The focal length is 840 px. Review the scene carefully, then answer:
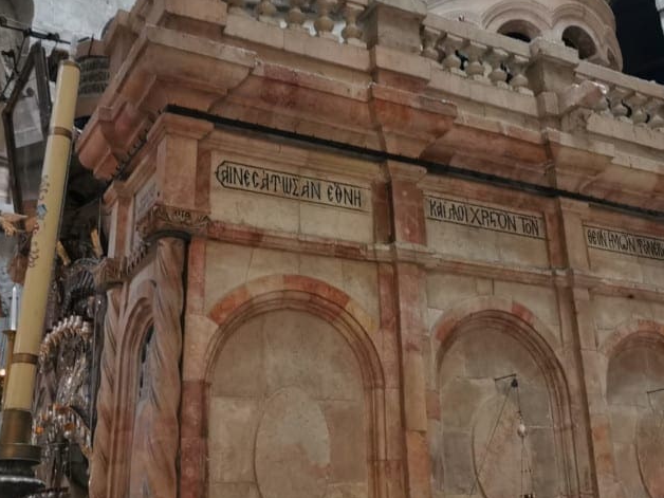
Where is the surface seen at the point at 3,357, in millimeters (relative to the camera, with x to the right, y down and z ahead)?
(-4875, 1616, 12873)

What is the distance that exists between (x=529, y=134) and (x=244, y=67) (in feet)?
12.0

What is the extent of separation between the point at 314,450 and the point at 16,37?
56.1 ft

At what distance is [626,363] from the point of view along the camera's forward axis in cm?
1020

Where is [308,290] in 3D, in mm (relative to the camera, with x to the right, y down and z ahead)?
(-228, 402, 8250)

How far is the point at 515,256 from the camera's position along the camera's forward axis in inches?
383

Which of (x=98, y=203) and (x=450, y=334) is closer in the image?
(x=450, y=334)

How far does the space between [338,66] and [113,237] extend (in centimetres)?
313

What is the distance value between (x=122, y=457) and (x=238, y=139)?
10.7ft

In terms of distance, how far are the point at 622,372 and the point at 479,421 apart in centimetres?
232

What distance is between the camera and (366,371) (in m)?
8.39

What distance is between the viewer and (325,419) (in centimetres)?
805

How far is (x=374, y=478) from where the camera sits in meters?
8.04

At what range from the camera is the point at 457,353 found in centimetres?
910

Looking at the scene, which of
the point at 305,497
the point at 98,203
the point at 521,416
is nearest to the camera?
the point at 305,497

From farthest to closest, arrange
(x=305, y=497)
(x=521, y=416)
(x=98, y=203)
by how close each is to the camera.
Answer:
(x=98, y=203) → (x=521, y=416) → (x=305, y=497)

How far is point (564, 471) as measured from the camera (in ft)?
30.2

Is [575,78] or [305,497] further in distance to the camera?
[575,78]

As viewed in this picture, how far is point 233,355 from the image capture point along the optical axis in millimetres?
7840

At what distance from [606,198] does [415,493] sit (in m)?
4.83

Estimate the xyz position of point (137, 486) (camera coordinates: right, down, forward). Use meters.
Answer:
(-1.66, 2.04, 7.40)

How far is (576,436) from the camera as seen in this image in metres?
9.26

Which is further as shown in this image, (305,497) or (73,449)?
(73,449)
